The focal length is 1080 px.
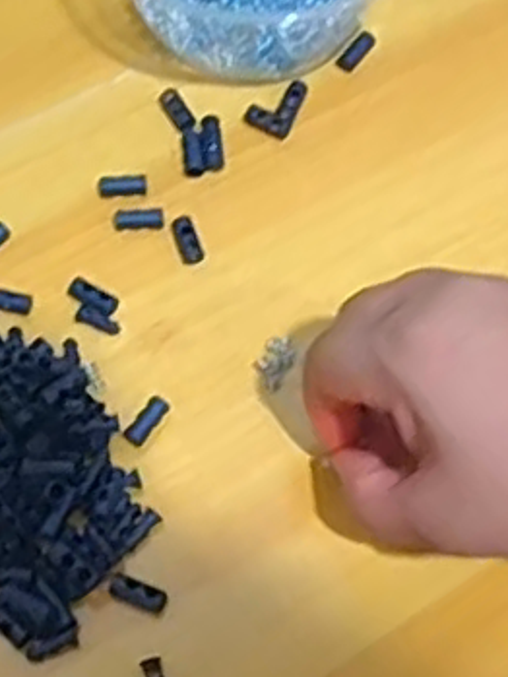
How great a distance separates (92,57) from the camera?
1.511ft

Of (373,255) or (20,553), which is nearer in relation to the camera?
(20,553)

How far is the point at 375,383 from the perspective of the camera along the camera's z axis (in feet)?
1.001

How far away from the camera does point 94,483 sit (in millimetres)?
361

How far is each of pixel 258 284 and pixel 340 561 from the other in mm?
111

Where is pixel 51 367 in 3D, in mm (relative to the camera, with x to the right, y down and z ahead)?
(-71, 10, 379)

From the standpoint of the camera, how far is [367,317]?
316mm

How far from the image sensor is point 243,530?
36.2 cm

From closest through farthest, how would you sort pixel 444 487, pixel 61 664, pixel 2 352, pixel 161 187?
pixel 444 487 < pixel 61 664 < pixel 2 352 < pixel 161 187

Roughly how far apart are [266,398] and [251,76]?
14.3 centimetres

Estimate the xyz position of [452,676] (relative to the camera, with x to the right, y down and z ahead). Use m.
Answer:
(0.064, 0.109, 0.342)

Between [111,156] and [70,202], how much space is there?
0.087 feet

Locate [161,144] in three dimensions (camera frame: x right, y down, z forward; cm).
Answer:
(-3.7, -7.6, 43.6)

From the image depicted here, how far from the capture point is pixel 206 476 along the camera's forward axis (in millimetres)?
370

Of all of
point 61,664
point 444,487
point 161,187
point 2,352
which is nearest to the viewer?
point 444,487

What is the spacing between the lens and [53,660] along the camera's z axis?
1.111ft

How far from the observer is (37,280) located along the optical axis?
40.6cm

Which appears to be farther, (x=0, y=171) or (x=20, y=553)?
(x=0, y=171)

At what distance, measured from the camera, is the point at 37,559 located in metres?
0.345

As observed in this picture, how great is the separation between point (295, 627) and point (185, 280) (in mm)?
137

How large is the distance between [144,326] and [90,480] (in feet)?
0.215

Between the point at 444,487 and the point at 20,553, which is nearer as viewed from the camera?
the point at 444,487
